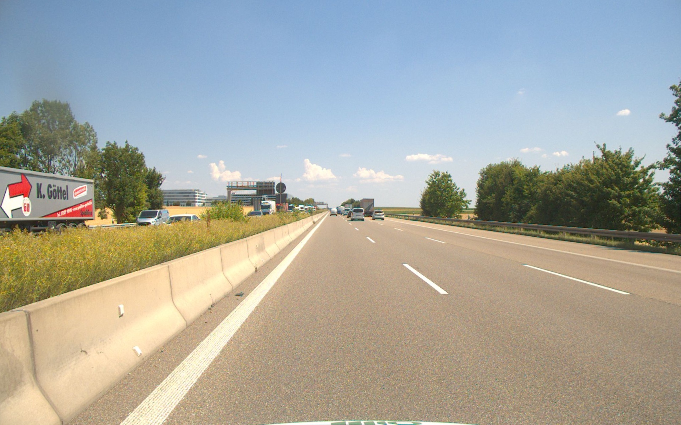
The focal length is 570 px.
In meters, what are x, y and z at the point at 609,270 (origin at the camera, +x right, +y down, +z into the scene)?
(7.17, 1.60, 15.60)

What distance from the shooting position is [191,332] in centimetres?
730

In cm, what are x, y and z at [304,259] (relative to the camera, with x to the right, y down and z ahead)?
(-136, 155, 1861)

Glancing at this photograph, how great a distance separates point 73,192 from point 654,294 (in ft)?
98.9

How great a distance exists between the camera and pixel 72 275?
5.50 m

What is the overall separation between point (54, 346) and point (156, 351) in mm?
1856

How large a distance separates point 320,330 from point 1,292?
13.8 ft

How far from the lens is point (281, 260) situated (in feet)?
58.5

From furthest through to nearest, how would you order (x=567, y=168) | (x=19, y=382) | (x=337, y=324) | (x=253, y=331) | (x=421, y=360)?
(x=567, y=168) → (x=337, y=324) → (x=253, y=331) → (x=421, y=360) → (x=19, y=382)

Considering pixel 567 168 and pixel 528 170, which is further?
pixel 528 170

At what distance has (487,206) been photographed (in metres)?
60.1

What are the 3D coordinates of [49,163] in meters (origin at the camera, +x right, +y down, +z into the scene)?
(-28.72, -4.18, 55.53)

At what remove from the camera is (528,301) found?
33.0ft

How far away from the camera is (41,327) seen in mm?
4141

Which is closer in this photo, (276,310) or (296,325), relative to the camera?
(296,325)

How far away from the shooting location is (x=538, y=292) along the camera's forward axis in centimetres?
1123

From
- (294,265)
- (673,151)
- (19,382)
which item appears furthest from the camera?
(673,151)

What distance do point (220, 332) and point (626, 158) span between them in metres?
35.0

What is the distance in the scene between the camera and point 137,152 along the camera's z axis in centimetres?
6959

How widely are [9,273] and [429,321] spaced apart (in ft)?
17.8

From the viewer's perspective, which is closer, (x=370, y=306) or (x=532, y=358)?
(x=532, y=358)

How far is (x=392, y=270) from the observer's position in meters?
15.2

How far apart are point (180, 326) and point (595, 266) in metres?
13.6
